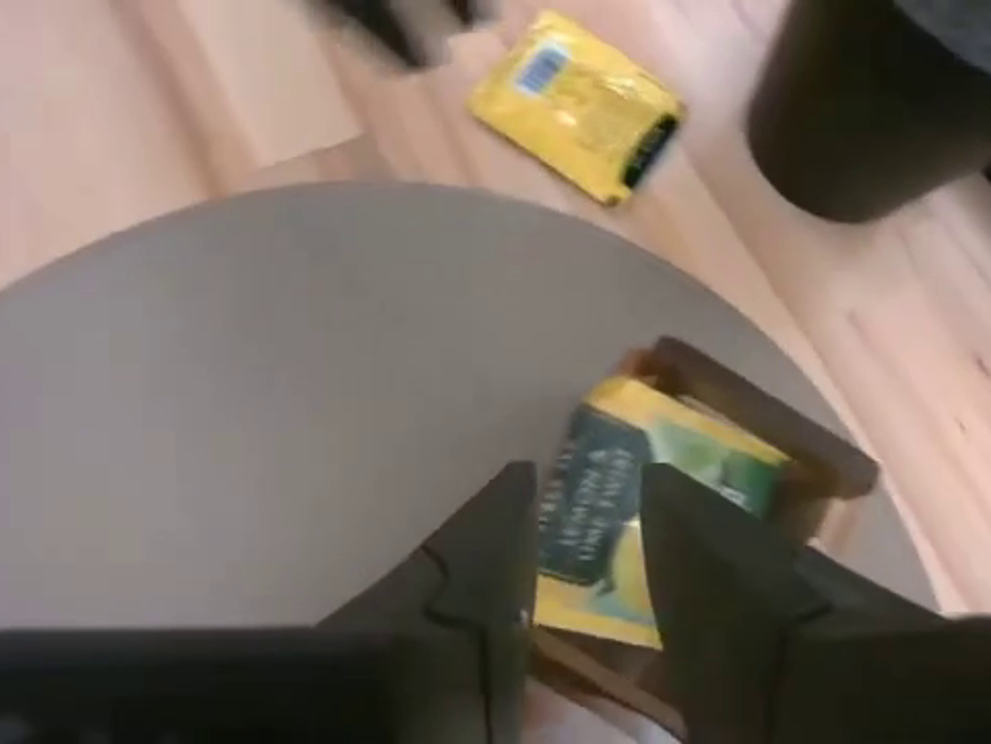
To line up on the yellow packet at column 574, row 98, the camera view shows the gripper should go up.
